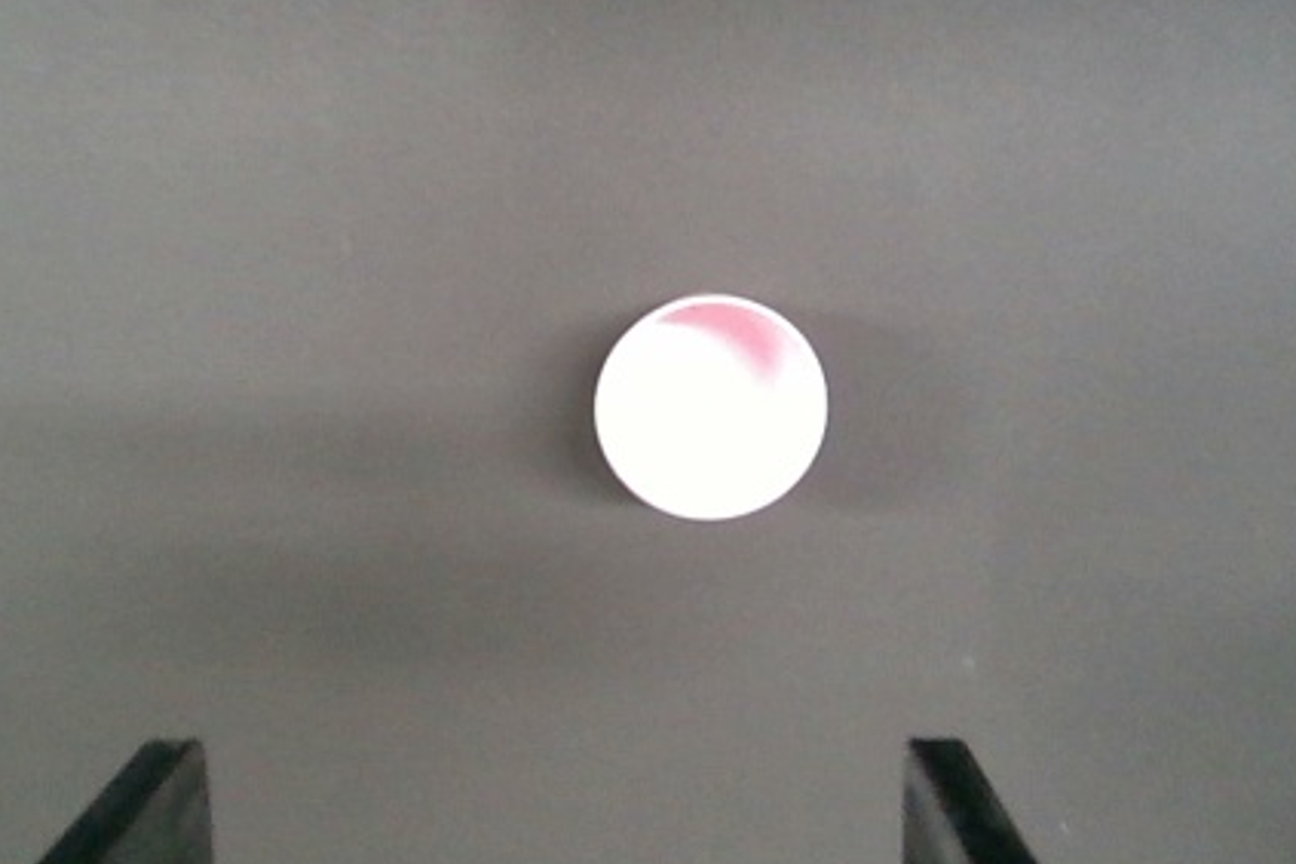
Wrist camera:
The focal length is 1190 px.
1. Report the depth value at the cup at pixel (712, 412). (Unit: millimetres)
470
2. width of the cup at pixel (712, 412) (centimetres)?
9.0
